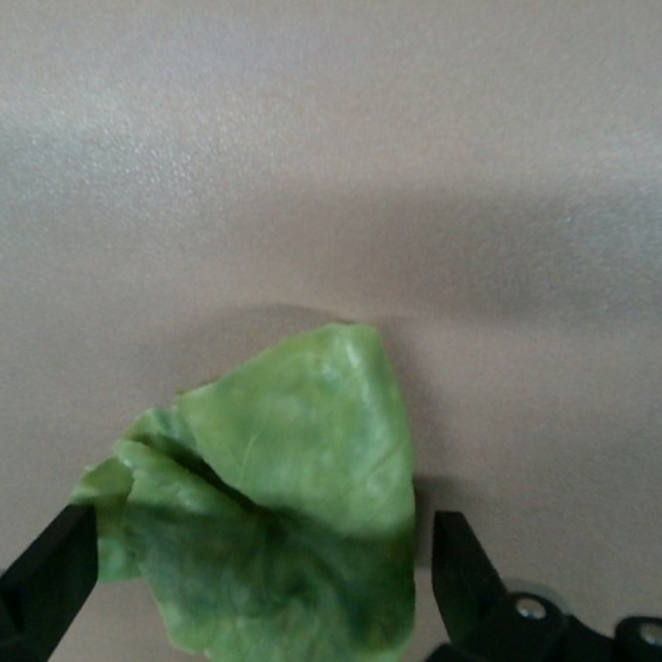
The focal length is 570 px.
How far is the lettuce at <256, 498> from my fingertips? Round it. around 0.04 m
